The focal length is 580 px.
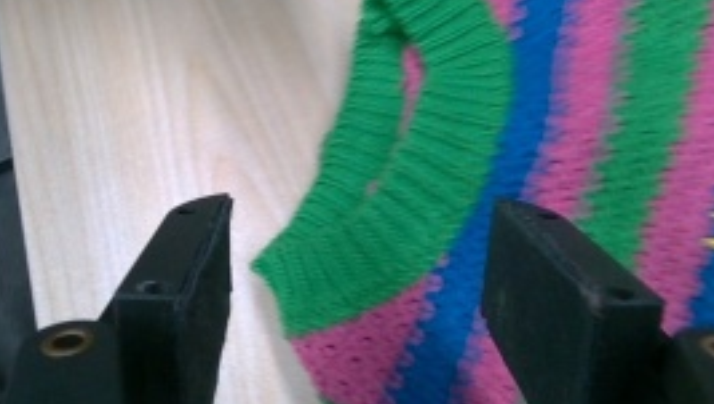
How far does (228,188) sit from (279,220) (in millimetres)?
20

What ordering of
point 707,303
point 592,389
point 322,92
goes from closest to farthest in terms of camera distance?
1. point 592,389
2. point 707,303
3. point 322,92

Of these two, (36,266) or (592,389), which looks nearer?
(592,389)

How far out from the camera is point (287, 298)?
148 millimetres

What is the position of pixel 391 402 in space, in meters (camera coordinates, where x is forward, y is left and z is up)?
(0.131, -0.007, -0.045)

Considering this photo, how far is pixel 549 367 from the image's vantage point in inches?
3.20

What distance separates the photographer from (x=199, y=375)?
76mm

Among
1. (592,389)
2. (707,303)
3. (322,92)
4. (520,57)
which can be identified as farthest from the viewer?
(322,92)

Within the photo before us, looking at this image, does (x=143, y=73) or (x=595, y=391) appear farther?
(x=143, y=73)

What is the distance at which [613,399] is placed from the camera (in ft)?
0.242

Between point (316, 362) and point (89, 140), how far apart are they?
113 millimetres

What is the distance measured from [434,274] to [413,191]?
0.023 meters

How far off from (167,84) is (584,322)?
0.162 meters

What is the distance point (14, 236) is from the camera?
0.918 feet

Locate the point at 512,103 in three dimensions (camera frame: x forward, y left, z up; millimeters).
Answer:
(157, -40, 26)

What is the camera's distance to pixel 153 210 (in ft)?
0.580

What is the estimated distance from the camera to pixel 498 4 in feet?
0.547

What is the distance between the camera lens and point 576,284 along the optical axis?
0.075m

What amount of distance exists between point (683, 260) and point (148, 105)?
0.161 meters

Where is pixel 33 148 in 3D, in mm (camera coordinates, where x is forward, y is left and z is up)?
(191, 112, 18)

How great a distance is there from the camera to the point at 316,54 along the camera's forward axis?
192 millimetres

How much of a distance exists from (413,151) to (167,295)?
102 mm

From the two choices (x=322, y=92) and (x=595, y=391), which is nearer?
(x=595, y=391)
